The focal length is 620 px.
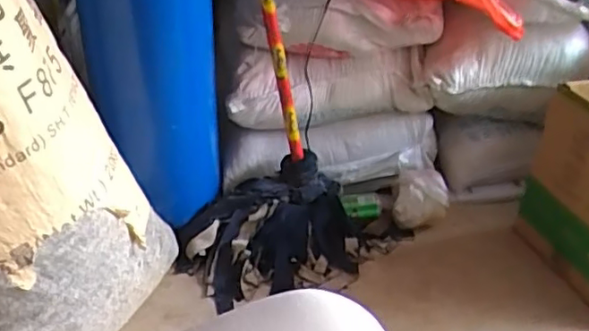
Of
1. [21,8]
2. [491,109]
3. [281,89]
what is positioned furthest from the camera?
[491,109]

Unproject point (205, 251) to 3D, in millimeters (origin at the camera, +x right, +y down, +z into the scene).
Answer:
(-165, 160, 1147)

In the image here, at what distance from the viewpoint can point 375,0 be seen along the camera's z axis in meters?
1.163

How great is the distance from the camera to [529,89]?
1268 mm

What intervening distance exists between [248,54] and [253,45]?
0.033 m

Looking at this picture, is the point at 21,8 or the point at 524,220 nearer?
the point at 21,8

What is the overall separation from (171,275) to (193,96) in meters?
0.441

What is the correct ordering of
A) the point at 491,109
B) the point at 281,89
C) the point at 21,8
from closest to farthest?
the point at 21,8 < the point at 281,89 < the point at 491,109

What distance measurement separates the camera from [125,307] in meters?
0.930

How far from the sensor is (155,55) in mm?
1316

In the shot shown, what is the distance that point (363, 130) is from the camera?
1.275m

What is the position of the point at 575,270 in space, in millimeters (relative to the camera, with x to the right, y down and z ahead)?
(514, 192, 1137)

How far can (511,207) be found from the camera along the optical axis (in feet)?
4.278

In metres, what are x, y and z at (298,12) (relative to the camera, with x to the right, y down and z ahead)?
(0.007, -0.279, 1.131)

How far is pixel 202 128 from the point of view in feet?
4.642

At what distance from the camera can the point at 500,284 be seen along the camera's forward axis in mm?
1126

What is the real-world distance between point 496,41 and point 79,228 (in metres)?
0.858

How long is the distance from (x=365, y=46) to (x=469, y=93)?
9.30 inches

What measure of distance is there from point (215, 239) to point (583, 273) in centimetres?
68.1

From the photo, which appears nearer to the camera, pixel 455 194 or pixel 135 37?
pixel 135 37

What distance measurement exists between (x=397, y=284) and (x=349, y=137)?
0.315 metres

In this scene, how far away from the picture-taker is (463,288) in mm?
1129

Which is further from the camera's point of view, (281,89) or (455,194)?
(455,194)
